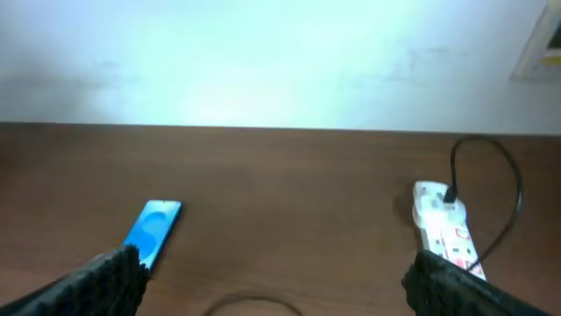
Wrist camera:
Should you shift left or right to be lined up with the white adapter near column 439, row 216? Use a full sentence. Relative to my fingers, the white adapter near column 439, row 216 is on my right.
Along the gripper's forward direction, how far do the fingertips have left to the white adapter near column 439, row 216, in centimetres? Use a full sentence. Along the gripper's pointing direction, the white adapter near column 439, row 216 lies ahead of the fingertips by 27.9 centimetres.
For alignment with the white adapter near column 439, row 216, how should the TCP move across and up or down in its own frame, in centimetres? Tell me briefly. It's 24.0 centimetres to the right and 18.6 centimetres down.
